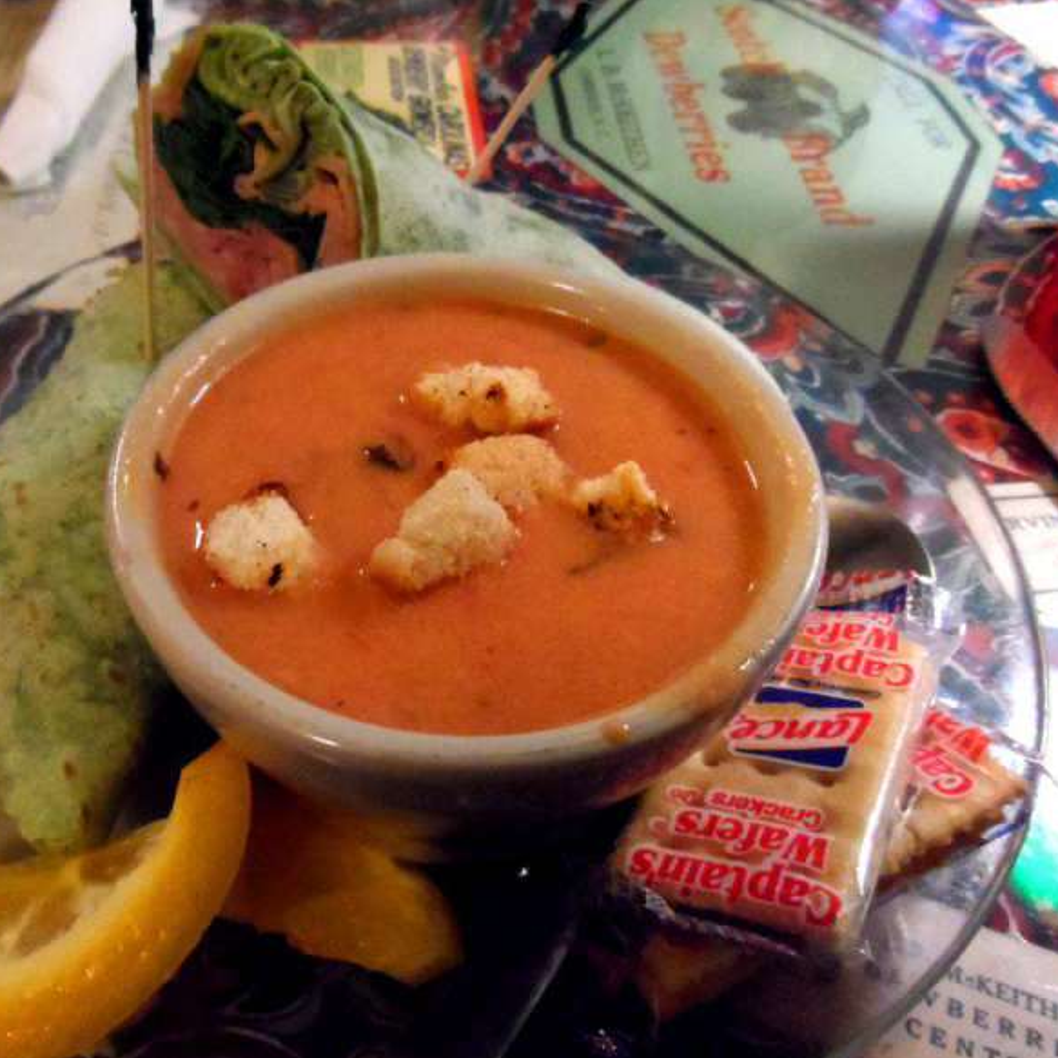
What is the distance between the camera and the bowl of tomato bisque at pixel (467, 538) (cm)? 27 cm or so.
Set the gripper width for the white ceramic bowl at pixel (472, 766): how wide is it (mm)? Around 109 mm, I'd say.
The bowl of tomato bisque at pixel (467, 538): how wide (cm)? Something like 12 cm.
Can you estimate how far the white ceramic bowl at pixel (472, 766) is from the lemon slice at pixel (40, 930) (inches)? Straight line: 3 in.
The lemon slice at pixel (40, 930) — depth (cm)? It's 26 cm away.
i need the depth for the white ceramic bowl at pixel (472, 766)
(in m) 0.25 m.
